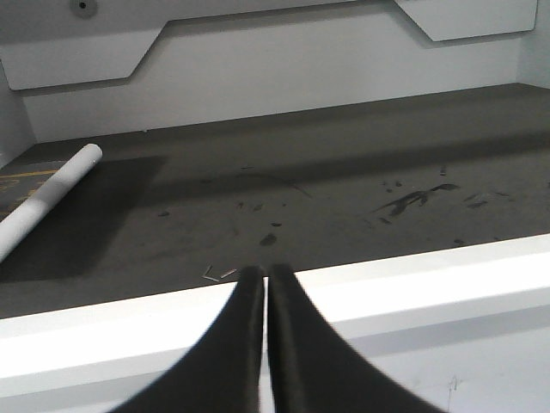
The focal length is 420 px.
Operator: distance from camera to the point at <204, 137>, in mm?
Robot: Its depth is about 919 mm.
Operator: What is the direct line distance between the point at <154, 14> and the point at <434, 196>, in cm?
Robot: I get 71.2 cm.
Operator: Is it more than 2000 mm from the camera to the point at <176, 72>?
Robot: no
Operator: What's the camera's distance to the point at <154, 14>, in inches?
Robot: The point at <154, 14> sits about 36.3 in away.
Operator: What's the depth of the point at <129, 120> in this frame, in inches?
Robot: The depth is 40.5 in.
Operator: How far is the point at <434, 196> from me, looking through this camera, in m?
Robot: That's 0.534 m.
